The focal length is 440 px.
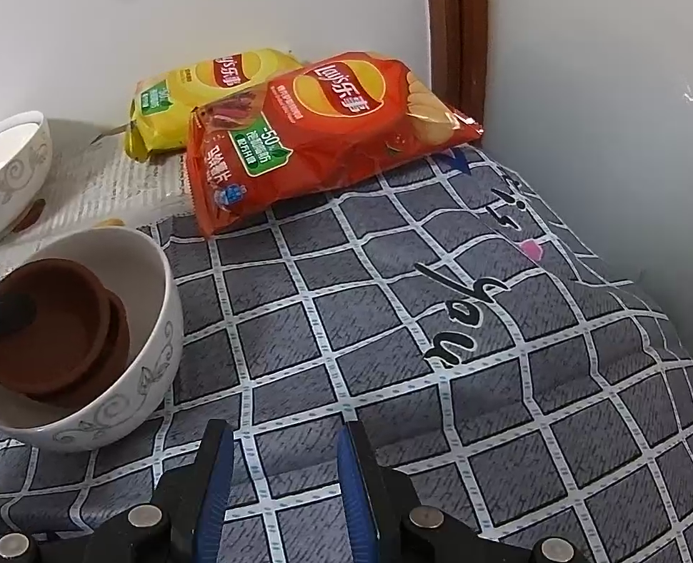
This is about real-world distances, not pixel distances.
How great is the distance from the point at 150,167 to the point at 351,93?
196 millimetres

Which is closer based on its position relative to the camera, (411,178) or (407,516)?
(407,516)

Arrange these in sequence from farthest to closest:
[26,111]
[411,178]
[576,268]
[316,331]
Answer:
1. [26,111]
2. [411,178]
3. [576,268]
4. [316,331]

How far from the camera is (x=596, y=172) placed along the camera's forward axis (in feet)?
1.190

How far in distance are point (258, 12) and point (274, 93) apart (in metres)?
0.210

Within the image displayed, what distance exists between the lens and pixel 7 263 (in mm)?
278

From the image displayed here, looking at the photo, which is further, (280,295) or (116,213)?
(116,213)

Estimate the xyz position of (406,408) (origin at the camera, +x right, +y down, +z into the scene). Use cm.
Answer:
(2.6, 5.3, 18.0)

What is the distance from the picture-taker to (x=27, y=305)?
0.572 ft

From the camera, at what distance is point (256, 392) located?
20.1 cm

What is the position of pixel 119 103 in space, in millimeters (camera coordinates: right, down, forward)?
(-247, -209, 421)

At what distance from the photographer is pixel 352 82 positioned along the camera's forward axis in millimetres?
287

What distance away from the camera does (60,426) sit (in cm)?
13.5

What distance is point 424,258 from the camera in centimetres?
25.8

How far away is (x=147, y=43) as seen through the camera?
0.390 meters

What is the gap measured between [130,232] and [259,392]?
0.106 metres

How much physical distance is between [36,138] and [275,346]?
0.300 meters

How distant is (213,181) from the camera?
0.850 feet

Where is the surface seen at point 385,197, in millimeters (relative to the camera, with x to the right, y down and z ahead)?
(28, -59, 304)

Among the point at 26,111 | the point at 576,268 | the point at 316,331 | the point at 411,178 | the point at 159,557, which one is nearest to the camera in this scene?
the point at 159,557

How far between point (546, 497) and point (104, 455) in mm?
207

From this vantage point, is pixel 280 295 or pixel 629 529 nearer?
pixel 629 529

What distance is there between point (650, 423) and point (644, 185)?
0.229 metres
